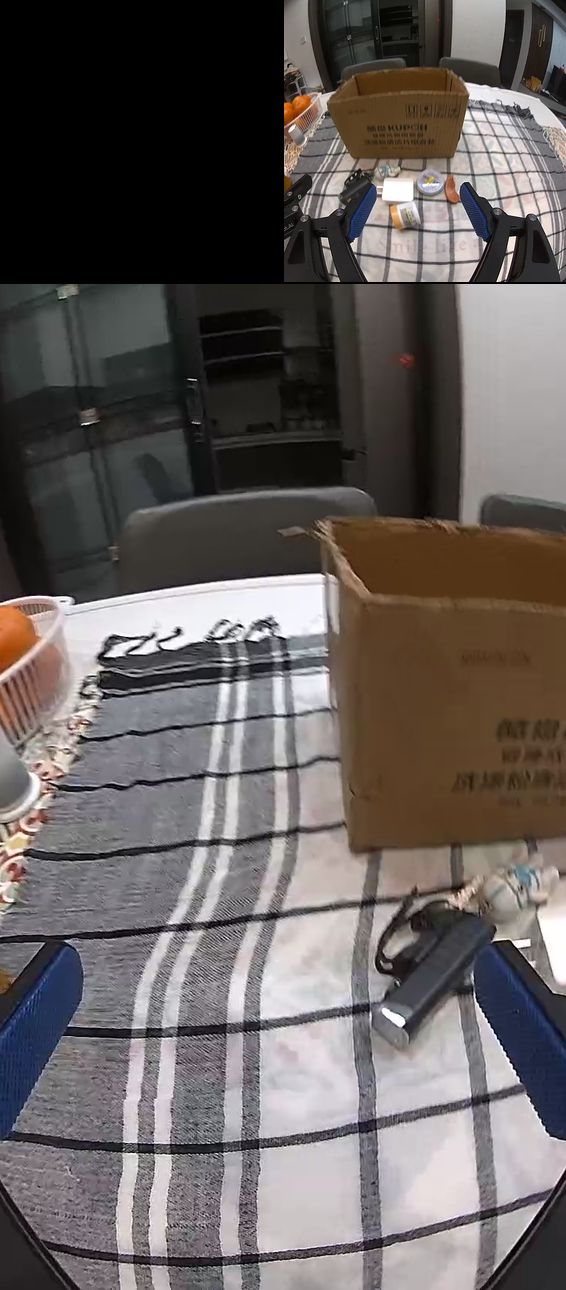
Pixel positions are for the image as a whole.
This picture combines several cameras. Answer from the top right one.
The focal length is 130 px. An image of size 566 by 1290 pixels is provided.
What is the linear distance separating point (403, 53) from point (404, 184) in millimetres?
3363

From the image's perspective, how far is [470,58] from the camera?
119.2cm

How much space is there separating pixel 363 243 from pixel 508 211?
0.275m

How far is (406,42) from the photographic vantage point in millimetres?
2522

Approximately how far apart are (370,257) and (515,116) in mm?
605

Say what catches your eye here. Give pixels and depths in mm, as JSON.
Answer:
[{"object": "white charger", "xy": [397, 190], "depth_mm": 213}, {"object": "small yellow-lidded jar", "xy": [405, 215], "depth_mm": 170}, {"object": "open cardboard box", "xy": [398, 121], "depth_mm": 209}, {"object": "small figurine", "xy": [388, 171], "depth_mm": 244}, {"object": "round tin", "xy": [430, 181], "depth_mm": 231}]

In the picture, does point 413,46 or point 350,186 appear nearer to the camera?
point 350,186

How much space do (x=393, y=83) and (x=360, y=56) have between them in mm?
1434

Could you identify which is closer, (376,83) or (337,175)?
(337,175)

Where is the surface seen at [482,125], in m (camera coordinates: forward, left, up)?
(0.374, -0.171, 0.047)

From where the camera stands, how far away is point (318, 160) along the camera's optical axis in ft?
0.889

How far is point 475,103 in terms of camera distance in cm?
46.0

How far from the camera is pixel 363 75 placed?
0.901 ft

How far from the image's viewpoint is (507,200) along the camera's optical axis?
0.712 ft

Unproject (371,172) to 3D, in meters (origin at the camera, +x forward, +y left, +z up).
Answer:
(0.257, 0.110, -0.064)

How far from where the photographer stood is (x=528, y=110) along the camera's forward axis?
18.57 inches

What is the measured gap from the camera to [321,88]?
1.275 metres
